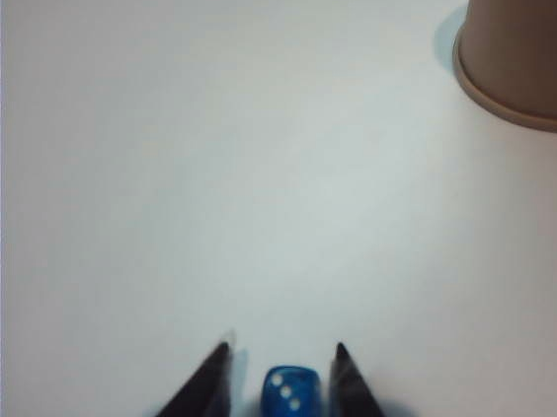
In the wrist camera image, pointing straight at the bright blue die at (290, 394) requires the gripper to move down.
